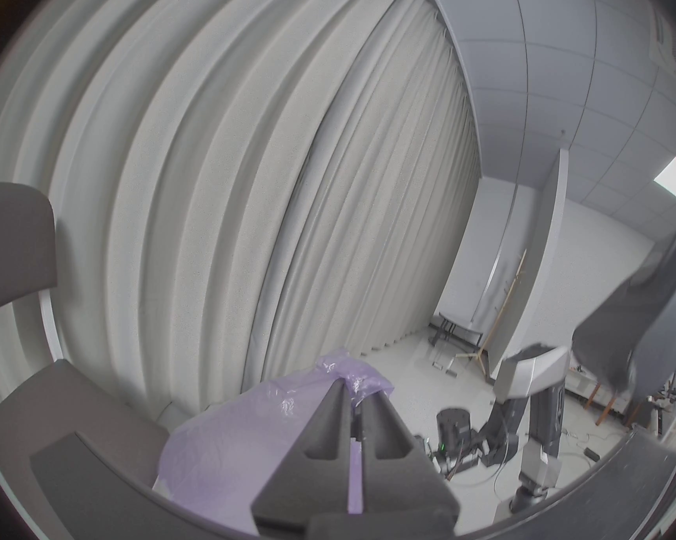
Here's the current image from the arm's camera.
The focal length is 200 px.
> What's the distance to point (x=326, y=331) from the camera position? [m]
approximately 1.147 m
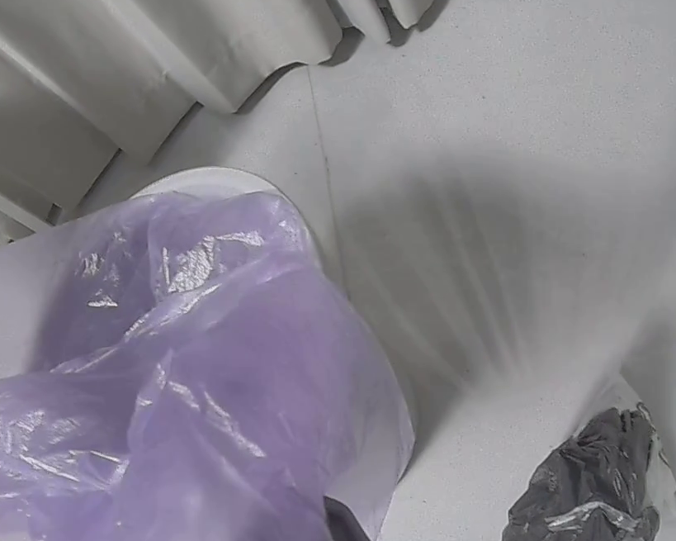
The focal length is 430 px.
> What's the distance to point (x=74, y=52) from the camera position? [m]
approximately 0.558 m
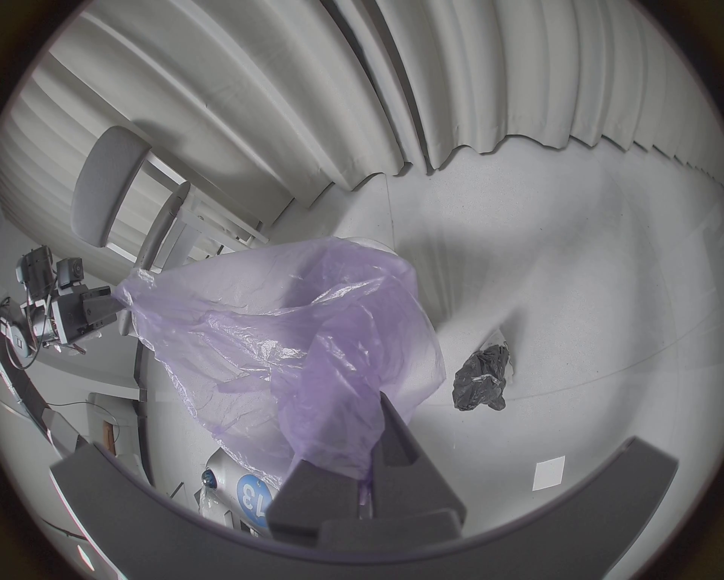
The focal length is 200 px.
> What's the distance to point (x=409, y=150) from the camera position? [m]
approximately 0.503 m
